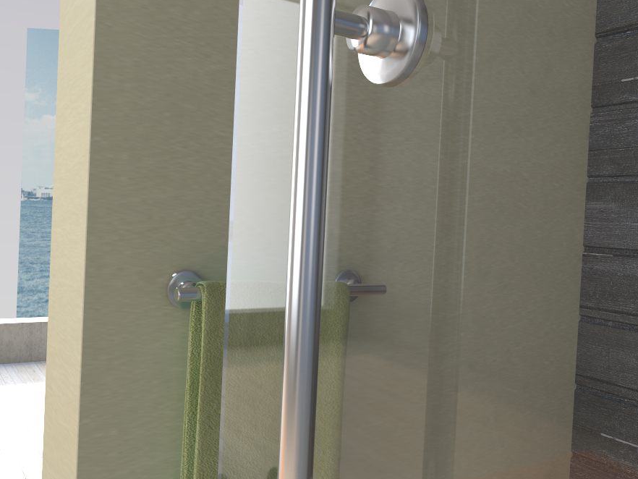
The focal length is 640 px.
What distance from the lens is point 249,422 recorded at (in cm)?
42

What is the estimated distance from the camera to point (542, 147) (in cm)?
23

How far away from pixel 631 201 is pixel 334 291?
17 cm

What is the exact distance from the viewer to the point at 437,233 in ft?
0.90

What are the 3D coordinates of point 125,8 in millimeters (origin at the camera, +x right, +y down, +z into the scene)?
(-215, -257, 707)

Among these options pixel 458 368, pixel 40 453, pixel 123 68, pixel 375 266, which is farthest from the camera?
pixel 40 453

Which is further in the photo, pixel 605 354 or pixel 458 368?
pixel 458 368

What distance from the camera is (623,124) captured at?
205 mm

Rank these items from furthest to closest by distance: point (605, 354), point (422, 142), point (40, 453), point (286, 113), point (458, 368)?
1. point (40, 453)
2. point (286, 113)
3. point (422, 142)
4. point (458, 368)
5. point (605, 354)

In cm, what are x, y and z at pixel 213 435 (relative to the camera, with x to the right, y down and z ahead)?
(-12, 22, 73)

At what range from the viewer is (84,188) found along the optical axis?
707 millimetres

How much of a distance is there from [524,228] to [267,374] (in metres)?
0.21

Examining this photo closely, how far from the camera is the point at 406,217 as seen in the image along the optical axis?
0.29 meters

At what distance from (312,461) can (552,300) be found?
13cm

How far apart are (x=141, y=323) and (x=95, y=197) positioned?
0.15 m

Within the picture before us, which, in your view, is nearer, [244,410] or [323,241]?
[323,241]

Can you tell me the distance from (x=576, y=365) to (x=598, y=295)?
0.03 metres

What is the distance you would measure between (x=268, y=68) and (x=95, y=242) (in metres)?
0.38

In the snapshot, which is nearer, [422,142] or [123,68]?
[422,142]

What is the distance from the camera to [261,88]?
415 millimetres

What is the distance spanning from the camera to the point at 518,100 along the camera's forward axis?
9.5 inches

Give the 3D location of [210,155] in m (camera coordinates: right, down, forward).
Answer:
(-0.13, -0.10, 0.77)

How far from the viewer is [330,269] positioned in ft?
1.13
